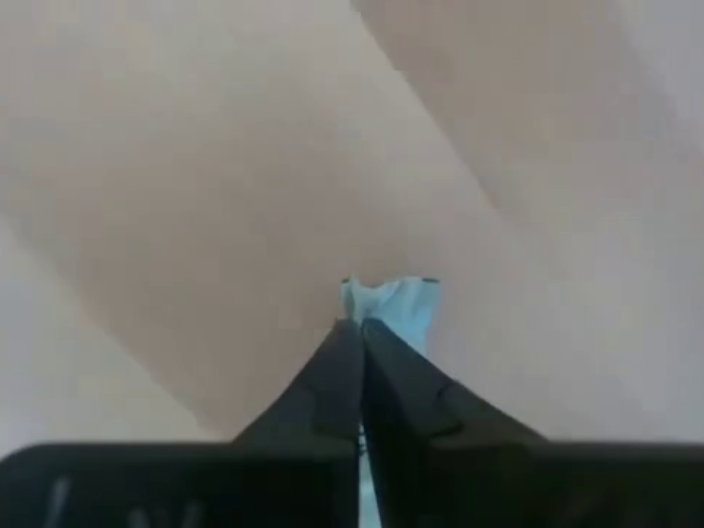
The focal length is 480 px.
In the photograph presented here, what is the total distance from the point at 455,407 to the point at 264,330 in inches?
2.55

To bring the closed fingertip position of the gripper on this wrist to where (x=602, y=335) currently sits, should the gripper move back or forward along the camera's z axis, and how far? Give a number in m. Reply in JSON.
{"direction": "forward", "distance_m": 0.025}

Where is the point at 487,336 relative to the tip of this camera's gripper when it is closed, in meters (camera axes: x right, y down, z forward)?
(0.034, 0.001, 0.020)

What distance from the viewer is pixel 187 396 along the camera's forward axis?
0.121 metres

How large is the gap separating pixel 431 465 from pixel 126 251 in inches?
3.42

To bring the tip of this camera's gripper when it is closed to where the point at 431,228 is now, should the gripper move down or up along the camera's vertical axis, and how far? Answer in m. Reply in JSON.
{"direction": "up", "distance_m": 0.027}

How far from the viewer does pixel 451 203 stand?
120 mm

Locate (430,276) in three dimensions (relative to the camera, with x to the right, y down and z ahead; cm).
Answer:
(2.0, 0.3, 12.3)

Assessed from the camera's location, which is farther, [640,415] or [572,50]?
[640,415]

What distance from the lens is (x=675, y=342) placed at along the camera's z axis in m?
0.138

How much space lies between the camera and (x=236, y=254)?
115mm

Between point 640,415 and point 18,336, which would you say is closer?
point 18,336

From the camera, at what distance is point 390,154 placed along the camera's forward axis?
0.115 meters

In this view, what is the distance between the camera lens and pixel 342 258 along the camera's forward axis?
0.119 meters

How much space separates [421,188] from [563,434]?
82 mm

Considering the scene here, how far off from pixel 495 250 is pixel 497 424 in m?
0.068

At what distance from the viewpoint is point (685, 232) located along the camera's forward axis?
131 millimetres

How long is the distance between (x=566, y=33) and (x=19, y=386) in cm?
16.0

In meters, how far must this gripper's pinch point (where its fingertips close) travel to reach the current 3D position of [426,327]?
0.024

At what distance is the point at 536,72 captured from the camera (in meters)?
0.116

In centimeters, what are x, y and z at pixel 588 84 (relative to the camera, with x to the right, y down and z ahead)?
(5.6, -4.3, 11.8)

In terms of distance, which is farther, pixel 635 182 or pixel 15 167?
pixel 635 182

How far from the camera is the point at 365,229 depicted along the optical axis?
0.118m

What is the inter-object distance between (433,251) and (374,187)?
0.073 feet

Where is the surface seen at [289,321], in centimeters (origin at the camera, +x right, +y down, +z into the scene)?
(-1.6, 1.5, 12.1)
